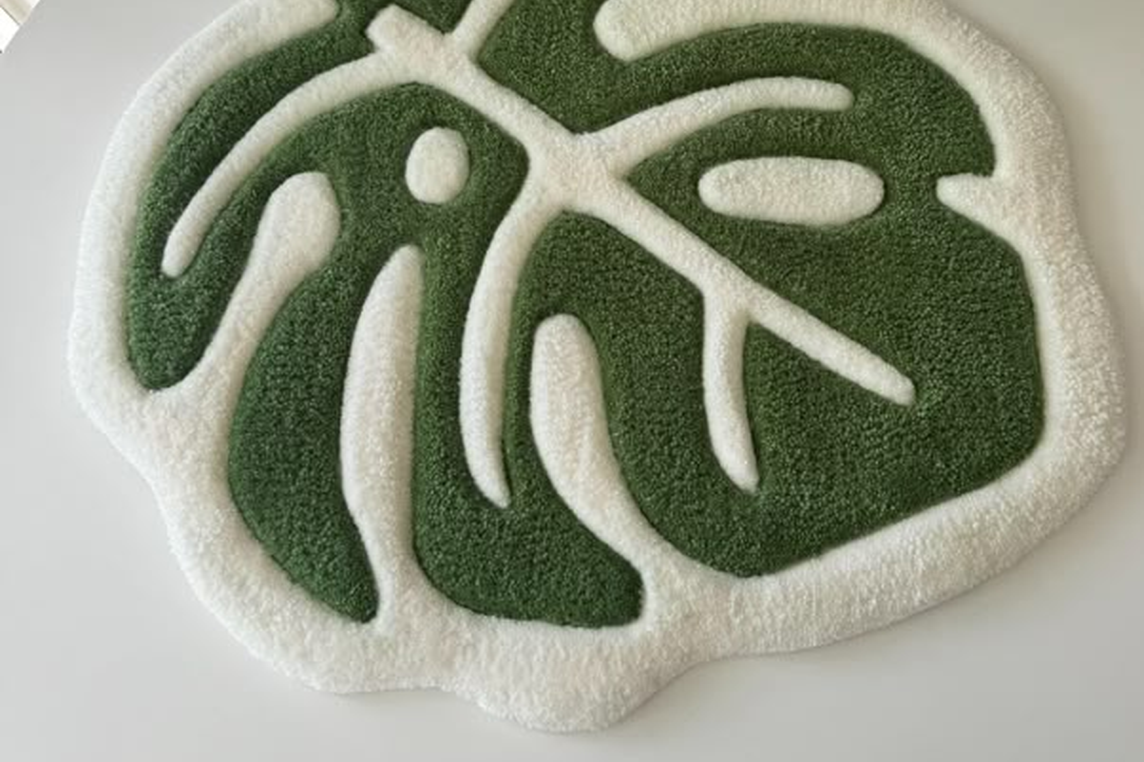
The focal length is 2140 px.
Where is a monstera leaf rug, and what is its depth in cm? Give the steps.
Location: (597, 270)
Edges: (73, 361), (1068, 179)
Size in pixels = sqrt((1068 - 73)**2 + (361 - 179)**2) = 1012 px
Real size ~ 51.4 cm
Distance = focal length * real size / size in pixels = 2140 * 51.4 / 1012 = 108.7 cm
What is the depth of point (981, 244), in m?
1.093
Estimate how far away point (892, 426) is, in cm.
105.5
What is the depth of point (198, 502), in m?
1.034
